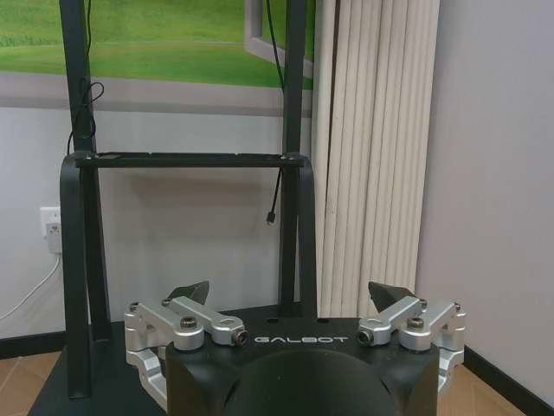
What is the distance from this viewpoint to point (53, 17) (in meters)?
0.81

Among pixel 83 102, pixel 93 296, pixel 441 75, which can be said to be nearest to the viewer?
pixel 83 102

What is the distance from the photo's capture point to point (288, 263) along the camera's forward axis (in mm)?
981

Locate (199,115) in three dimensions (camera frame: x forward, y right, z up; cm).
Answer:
(96.4, -20.9, 27.1)

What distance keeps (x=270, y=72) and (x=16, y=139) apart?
0.70 metres

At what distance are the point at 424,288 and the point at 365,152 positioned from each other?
51.1 centimetres

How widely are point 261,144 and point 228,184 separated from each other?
0.16 metres

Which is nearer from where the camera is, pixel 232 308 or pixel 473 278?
pixel 473 278

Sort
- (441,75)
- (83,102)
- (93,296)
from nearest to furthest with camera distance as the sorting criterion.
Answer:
(83,102), (93,296), (441,75)

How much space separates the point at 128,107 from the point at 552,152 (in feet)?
3.38

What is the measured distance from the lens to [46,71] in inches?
32.85

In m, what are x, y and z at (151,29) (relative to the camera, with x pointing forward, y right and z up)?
(0.880, -0.319, 0.474)

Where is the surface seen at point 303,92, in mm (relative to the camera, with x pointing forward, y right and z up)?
(1036, 93, 363)

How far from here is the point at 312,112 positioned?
103.9 centimetres

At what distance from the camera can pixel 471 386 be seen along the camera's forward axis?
0.92 m

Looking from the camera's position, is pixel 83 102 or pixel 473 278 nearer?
pixel 83 102

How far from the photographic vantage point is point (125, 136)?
0.92 metres

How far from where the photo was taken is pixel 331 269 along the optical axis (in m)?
1.03

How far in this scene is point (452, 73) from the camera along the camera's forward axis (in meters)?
0.97

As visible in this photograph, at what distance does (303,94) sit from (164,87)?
1.333 feet

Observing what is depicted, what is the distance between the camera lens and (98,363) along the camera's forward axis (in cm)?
82.1

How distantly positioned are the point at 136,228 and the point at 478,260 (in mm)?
970

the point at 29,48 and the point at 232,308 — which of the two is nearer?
the point at 29,48
